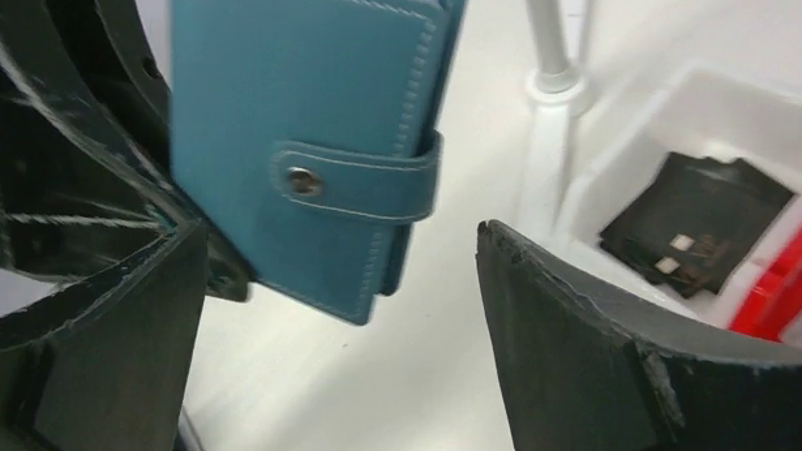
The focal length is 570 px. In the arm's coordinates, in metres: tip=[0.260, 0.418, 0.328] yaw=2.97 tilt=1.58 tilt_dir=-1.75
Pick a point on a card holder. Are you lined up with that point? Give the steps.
Card holder: pixel (316, 28)
Spot straight below the gripper: (370, 266)
Error right in the image ~ 0.010 m (measured in the arm's xy plane; from this camera angle, the point appears left of the landing spot)
Error up in the image ~ 0.033 m
Image right, in the arm's axes = (cos(yaw), sin(yaw)) = (cos(2.97), sin(2.97)) = (-0.985, 0.171)
Image up, in the arm's axes = (-sin(yaw), cos(yaw)) = (-0.171, -0.985)
Move = error right * image right + error up * image up = 0.010 * (-0.985, 0.171) + 0.033 * (-0.171, -0.985) = (-0.015, -0.031) m
Target = tip + move = (0.260, 0.418) + (-0.015, -0.031) = (0.245, 0.387) m
Distance to move = sqrt((-0.015)**2 + (-0.031)**2) = 0.034 m
Lined up (within 0.02 m)? 0.034 >= 0.02, so no
